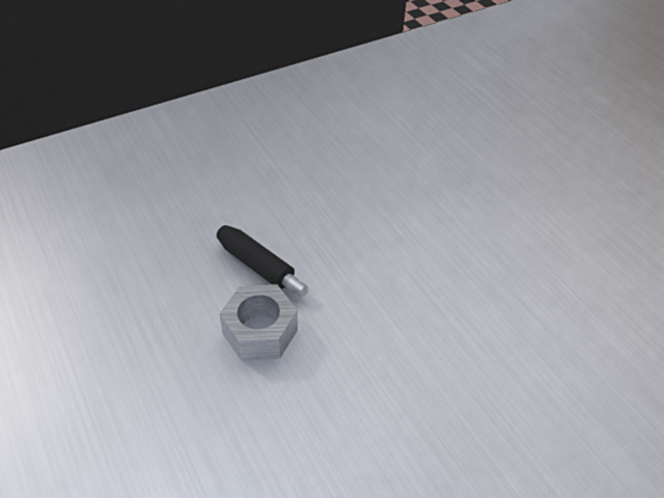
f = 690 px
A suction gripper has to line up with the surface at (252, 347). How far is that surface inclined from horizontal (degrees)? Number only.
90
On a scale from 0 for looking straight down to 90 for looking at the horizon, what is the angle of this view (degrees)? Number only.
42
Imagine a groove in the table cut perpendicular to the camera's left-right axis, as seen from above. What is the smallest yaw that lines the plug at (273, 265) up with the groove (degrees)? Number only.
50
